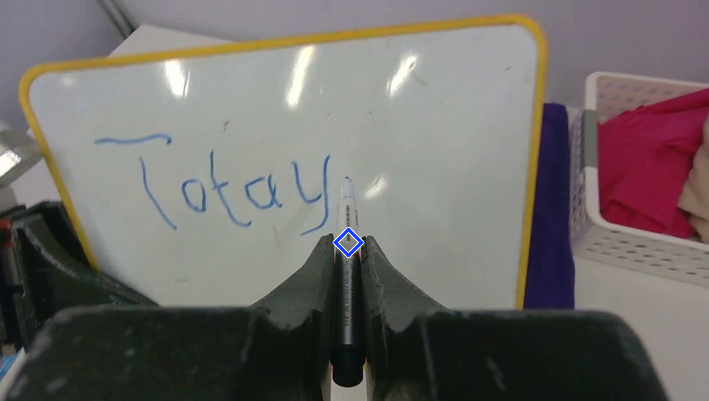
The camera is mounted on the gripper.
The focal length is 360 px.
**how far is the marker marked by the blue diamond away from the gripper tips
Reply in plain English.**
It's 0.4 inches.

